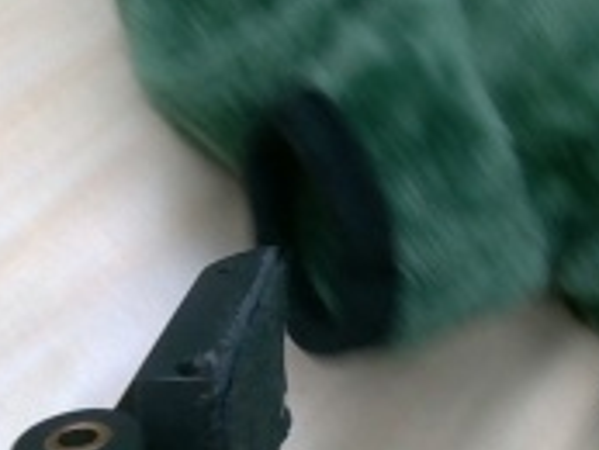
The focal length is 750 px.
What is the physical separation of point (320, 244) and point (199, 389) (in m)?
0.070

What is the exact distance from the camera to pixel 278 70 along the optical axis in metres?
0.168

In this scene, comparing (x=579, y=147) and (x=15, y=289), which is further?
(x=15, y=289)

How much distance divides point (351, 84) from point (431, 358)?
0.070m

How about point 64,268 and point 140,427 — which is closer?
point 140,427

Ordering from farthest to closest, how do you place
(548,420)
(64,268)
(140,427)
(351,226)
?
1. (64,268)
2. (548,420)
3. (351,226)
4. (140,427)

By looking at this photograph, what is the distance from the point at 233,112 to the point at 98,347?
62 millimetres

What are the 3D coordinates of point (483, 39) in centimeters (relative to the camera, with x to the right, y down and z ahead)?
(3.8, -3.8, 15.3)

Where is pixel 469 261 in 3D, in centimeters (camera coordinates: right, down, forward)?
(3.3, 0.7, 14.2)

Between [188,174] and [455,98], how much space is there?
0.085 metres

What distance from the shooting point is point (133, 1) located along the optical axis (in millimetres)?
198

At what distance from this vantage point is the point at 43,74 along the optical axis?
21.8 centimetres

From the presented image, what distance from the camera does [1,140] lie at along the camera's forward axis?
0.207 meters

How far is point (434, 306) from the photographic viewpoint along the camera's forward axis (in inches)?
5.60

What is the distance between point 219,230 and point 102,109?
5.0 cm

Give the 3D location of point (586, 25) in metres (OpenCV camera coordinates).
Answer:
(0.059, -0.041, 0.150)

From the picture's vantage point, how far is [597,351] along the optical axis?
17.5cm

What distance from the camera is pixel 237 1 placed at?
7.70 inches

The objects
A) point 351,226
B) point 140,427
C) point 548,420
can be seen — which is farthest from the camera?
point 548,420

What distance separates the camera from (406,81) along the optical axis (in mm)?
140

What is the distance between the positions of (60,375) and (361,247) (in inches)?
3.23

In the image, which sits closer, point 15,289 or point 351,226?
point 351,226

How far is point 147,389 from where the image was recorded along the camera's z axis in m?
0.074
